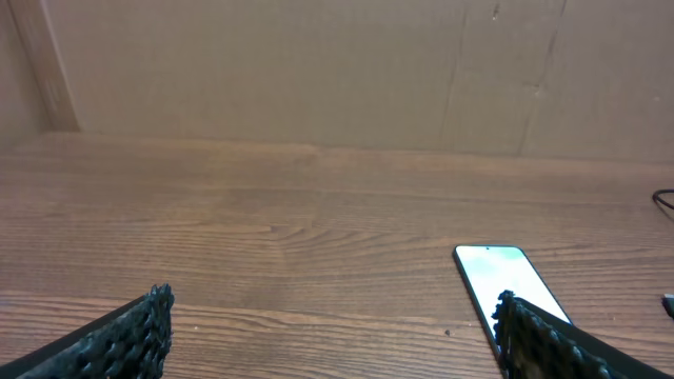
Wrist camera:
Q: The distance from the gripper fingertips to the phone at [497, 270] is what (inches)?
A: About 11.9 inches from the phone at [497, 270].
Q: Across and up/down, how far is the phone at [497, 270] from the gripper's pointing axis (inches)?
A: Move 6.4 inches to the right and 6.0 inches down.
